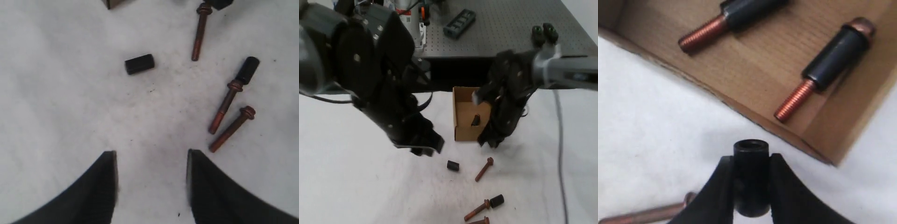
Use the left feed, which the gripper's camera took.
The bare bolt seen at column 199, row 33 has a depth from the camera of 296mm.
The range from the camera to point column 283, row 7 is 321mm.
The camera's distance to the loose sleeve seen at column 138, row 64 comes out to 271mm.
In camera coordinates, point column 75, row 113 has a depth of 267mm.
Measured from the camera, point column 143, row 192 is 268mm away.
